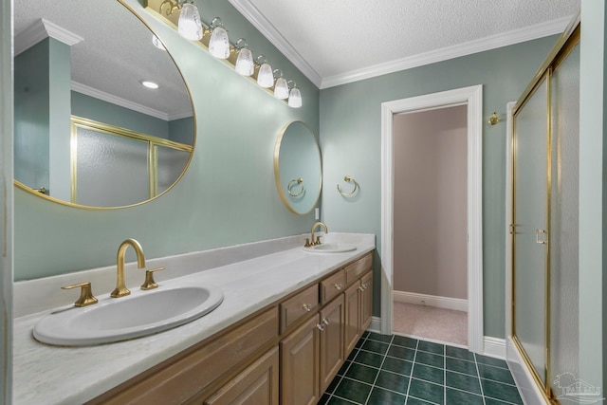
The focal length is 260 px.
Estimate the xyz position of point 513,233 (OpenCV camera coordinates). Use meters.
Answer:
(1.52, 0.23, 1.87)

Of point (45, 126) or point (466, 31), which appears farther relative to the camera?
point (466, 31)

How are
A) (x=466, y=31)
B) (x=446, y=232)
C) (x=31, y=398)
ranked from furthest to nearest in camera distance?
(x=446, y=232), (x=466, y=31), (x=31, y=398)

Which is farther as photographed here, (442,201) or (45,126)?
(442,201)

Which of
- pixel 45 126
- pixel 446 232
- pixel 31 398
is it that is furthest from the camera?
pixel 446 232

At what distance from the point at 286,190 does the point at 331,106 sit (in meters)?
1.13

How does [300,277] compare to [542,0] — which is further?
[542,0]

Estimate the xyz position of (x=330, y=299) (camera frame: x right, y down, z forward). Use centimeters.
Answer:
(16, 57, 153)

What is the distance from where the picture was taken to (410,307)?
3.00 metres

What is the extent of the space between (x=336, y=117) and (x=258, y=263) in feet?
5.71

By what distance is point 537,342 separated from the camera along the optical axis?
1.39 m

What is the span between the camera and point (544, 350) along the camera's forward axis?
1.28 metres

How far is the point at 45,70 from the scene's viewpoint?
86cm

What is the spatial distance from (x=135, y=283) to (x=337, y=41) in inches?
83.8

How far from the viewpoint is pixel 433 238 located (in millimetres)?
3061

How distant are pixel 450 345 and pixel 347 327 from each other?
3.41ft

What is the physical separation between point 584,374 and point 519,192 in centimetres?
133

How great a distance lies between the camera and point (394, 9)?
1716 mm

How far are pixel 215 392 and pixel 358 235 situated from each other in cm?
190

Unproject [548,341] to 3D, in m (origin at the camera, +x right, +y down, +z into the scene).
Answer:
(1.17, 0.66, 1.23)

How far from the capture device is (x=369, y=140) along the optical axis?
2469mm

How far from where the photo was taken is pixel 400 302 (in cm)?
317

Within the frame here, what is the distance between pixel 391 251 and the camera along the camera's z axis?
2.36m
